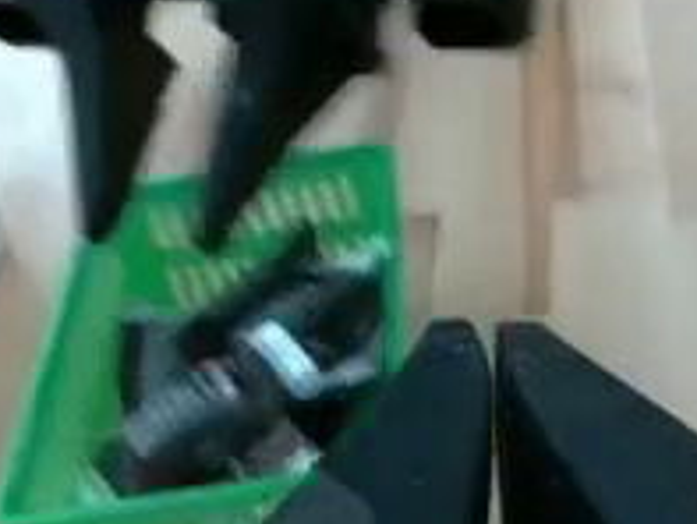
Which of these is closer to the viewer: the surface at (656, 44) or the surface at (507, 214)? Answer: the surface at (507, 214)
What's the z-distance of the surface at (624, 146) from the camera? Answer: 46.4 cm
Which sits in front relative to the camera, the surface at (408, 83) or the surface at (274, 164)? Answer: the surface at (274, 164)
